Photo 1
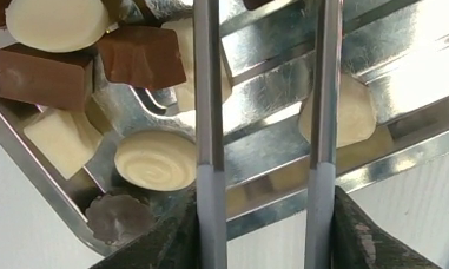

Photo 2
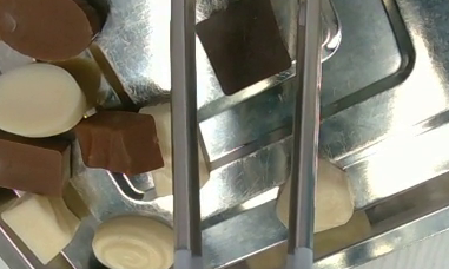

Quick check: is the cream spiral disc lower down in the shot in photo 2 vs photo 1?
yes
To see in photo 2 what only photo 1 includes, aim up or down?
down
